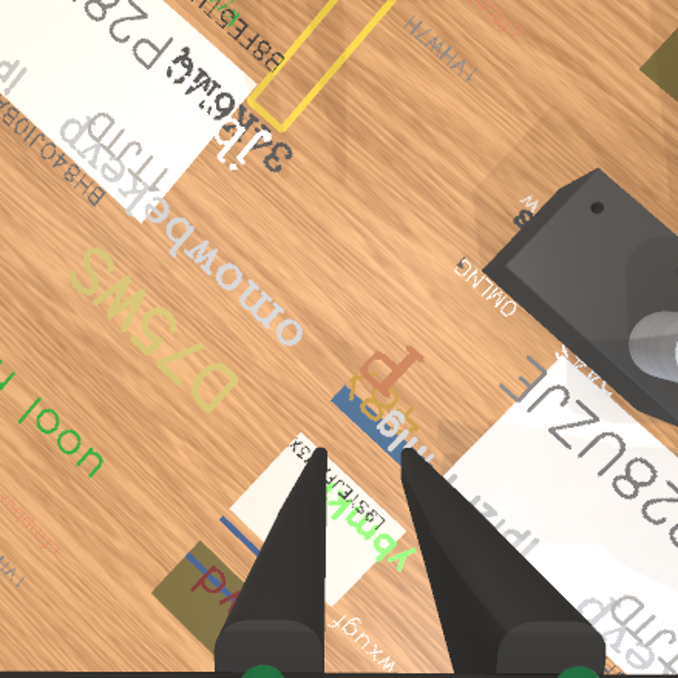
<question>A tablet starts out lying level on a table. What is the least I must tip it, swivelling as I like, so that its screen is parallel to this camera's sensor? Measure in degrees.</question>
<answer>7</answer>
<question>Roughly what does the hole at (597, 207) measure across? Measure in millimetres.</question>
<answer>5</answer>
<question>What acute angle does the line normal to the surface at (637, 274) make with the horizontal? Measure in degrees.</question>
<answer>90</answer>
